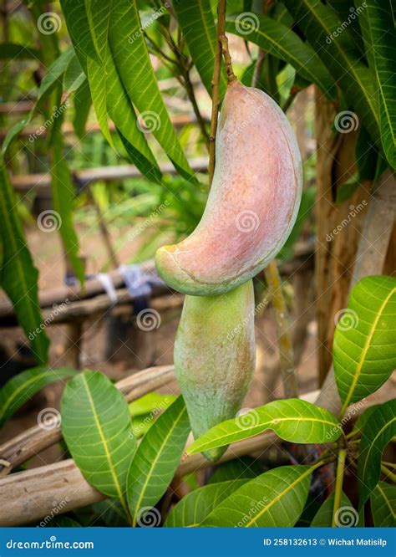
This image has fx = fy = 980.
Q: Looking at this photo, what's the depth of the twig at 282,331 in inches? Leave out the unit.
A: 36.9
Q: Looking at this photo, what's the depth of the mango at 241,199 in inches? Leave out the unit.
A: 24.1
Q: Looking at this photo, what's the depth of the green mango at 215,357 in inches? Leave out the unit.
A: 26.7
